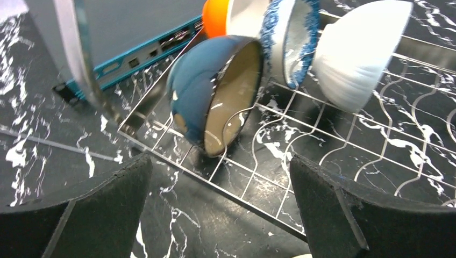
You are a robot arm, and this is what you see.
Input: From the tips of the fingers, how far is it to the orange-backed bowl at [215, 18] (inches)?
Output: 7.4 inches, roughly.
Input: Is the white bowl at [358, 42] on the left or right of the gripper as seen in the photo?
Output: Pretty sure it's right.
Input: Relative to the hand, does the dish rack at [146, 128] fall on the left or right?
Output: Left, that's it.
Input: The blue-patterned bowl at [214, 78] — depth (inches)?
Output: It's 7.2 inches away.
